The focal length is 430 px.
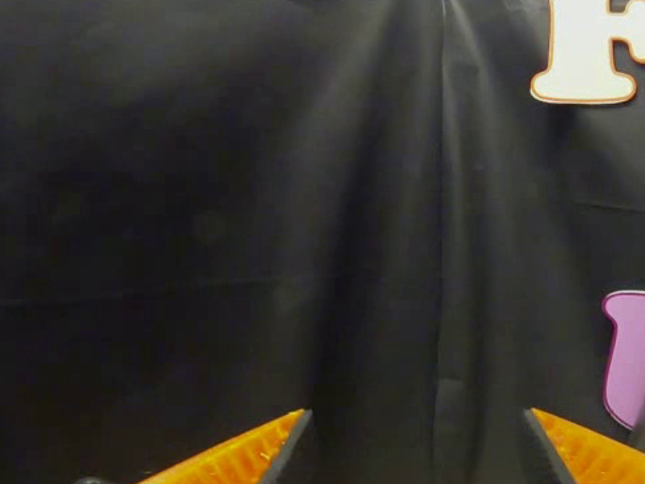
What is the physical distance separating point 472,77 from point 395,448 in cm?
87.3

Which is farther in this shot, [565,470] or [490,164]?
[490,164]

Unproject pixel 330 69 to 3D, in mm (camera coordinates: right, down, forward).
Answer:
(1, -284, 577)

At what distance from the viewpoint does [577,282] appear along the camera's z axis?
0.67 m

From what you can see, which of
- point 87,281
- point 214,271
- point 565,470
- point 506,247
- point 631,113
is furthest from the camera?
point 506,247

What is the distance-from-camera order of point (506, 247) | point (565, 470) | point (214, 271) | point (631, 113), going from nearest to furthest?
point (565, 470) → point (214, 271) → point (631, 113) → point (506, 247)

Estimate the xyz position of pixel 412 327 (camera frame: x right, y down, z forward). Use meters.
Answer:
(0.156, 0.175, 0.730)

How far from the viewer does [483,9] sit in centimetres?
79.1

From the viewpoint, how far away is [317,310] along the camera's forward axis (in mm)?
555

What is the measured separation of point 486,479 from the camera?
0.78m

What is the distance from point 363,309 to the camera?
2.088 feet

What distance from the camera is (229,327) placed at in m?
0.46

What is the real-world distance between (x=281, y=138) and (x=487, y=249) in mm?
504

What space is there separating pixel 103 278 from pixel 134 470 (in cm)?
22.5

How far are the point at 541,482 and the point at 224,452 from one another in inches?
3.75

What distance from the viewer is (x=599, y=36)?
56.8 cm

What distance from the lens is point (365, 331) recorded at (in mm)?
636

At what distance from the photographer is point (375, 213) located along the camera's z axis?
0.66 m

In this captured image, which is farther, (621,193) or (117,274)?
(621,193)

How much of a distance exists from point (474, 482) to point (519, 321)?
1.547ft

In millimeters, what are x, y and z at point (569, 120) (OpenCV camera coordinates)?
(442, -257, 651)

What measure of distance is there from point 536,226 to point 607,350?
30.6 cm

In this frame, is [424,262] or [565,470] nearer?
[565,470]
